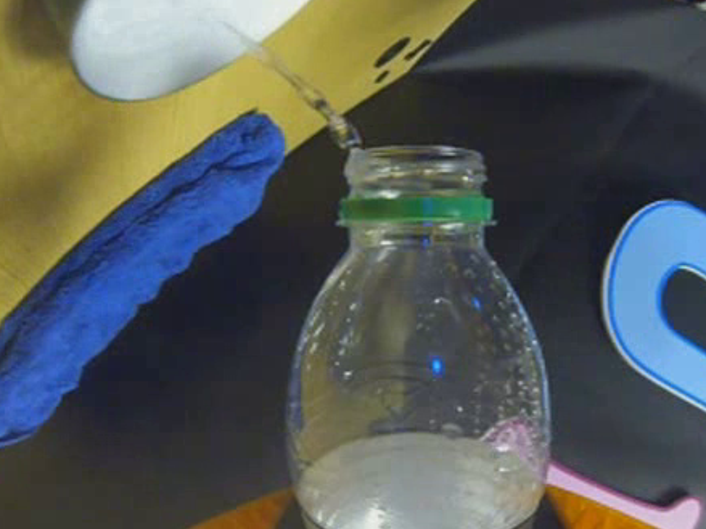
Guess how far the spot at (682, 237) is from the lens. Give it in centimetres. 50.1 cm
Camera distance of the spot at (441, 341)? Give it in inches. 3.9 in
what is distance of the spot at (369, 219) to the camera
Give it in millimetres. 104 mm
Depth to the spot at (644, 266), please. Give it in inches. 20.2 in
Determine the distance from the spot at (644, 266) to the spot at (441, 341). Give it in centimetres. 51.9 cm
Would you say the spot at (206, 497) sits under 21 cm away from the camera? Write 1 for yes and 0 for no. 0
